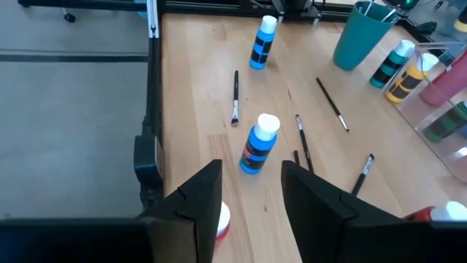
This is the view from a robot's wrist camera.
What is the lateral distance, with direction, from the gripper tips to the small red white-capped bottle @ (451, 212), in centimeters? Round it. 21 right
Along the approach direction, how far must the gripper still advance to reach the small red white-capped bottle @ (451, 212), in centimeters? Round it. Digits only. 10
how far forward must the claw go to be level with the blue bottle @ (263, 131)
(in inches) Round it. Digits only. 6
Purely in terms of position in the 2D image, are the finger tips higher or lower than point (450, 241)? higher
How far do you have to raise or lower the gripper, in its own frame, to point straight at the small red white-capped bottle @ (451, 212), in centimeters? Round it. 11 down
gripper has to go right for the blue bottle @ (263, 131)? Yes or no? yes
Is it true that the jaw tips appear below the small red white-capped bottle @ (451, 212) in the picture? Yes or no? no
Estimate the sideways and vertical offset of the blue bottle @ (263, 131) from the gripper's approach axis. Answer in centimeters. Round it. 2 right, 4 down
